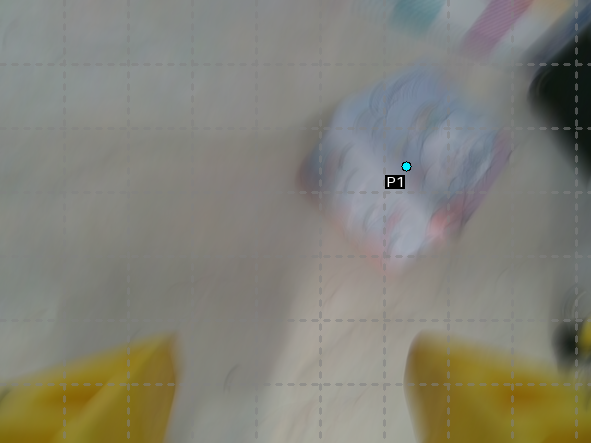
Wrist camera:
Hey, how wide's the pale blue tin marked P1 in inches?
I'd estimate 5.0 inches.
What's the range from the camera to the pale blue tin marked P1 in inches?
Roughly 10.5 inches from the viewpoint.
